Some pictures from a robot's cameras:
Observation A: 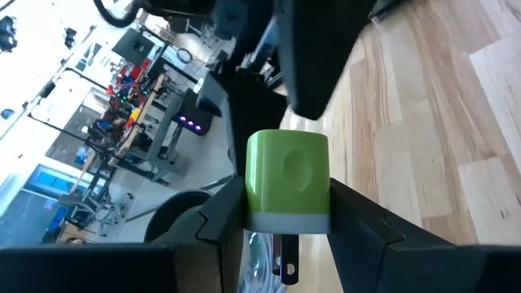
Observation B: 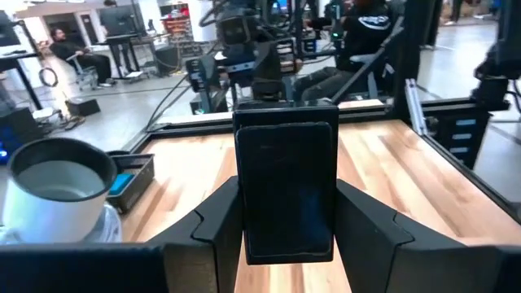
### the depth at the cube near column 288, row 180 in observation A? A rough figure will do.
92 millimeters

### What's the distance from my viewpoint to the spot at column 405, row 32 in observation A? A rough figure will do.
434 millimeters

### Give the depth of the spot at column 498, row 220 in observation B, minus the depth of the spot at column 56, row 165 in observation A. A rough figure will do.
-3387 millimeters

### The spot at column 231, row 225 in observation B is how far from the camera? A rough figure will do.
82 millimeters

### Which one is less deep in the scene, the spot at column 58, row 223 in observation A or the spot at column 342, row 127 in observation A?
The spot at column 342, row 127 in observation A

